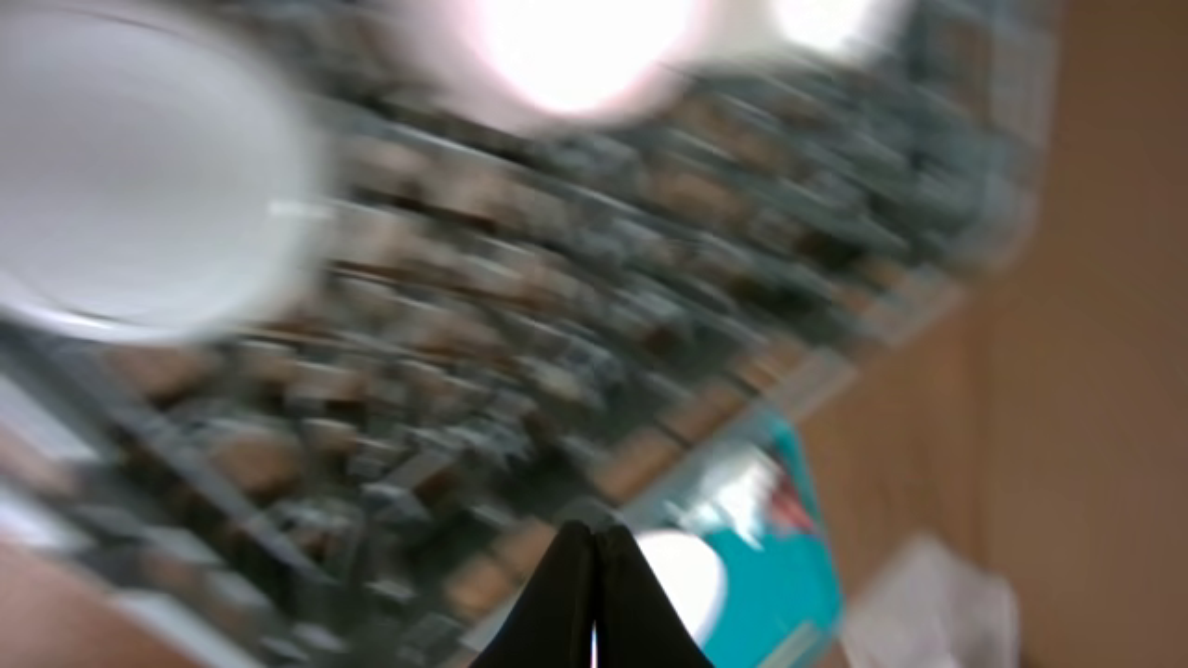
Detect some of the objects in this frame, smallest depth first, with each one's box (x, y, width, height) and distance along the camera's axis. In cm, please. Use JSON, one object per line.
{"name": "white plate", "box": [0, 0, 325, 343], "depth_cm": 16.3}
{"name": "metal dish rack", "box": [0, 0, 1056, 666], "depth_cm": 33.6}
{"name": "white bowl", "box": [637, 529, 91, 117], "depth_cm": 52.7}

